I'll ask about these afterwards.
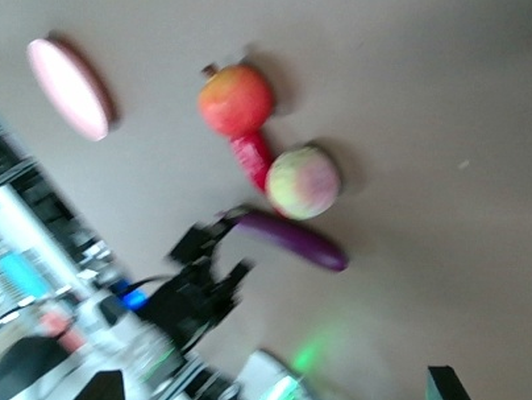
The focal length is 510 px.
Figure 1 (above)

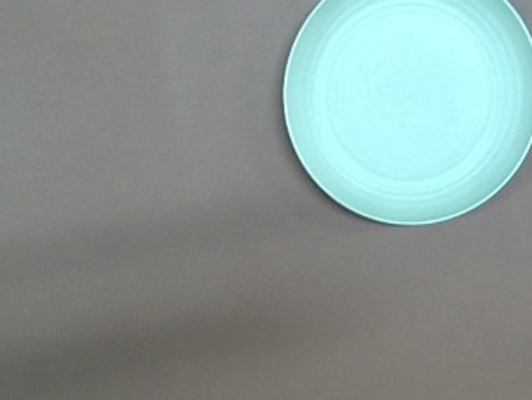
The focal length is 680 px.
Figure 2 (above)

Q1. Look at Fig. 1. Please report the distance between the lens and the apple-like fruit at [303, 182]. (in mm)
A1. Close to 540 millimeters.

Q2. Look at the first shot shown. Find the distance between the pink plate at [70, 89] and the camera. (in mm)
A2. 944 millimeters, roughly.

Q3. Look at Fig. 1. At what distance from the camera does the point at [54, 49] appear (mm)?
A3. That's 877 millimeters.

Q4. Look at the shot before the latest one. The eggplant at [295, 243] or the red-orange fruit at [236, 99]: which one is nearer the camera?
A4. The red-orange fruit is closer to the camera.

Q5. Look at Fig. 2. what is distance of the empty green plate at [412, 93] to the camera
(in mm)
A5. The depth is 588 millimeters.

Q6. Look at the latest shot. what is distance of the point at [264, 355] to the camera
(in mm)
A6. Somewhere near 636 millimeters.

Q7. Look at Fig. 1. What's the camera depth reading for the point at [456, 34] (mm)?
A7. It's 371 millimeters away.

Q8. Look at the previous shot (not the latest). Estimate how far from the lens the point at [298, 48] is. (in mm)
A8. Roughly 500 millimeters.

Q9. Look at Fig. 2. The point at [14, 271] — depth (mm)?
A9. About 645 millimeters.

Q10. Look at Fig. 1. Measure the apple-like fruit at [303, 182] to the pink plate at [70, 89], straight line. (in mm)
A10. About 591 millimeters apart.

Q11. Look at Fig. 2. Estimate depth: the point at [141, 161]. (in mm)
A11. Close to 622 millimeters.

